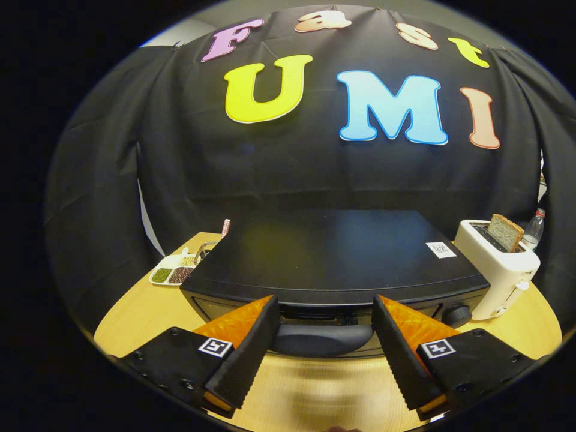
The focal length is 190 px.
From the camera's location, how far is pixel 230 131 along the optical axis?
0.559 metres

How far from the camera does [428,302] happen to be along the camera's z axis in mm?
115

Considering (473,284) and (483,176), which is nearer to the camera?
(473,284)

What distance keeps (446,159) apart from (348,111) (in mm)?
356

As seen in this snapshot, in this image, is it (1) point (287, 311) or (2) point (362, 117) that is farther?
(2) point (362, 117)

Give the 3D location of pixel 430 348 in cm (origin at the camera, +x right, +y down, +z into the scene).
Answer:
(5.6, 6.8, 4.5)

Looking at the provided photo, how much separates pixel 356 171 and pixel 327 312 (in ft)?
1.596

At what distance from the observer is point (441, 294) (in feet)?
0.372

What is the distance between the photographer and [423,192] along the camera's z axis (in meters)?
0.494

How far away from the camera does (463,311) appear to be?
103 mm

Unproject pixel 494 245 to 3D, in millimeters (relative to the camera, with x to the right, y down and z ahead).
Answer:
(369, 64, 193)

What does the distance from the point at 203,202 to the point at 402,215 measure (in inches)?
25.63

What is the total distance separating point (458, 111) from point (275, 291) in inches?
29.40

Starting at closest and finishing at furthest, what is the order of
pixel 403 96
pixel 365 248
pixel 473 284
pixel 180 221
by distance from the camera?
pixel 473 284 < pixel 365 248 < pixel 403 96 < pixel 180 221

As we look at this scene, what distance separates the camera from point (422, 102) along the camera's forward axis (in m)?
0.378

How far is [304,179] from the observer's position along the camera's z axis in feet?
1.868

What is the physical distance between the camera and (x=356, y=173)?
52.8 centimetres

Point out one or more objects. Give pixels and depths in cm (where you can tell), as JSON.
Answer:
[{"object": "black toaster oven", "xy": [332, 255], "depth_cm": 20.2}, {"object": "wooden table", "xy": [314, 390]}, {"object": "white pop-up toaster", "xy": [498, 267]}, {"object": "knob", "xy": [456, 315], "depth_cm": 10.4}, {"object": "clear bottle", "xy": [533, 228]}]
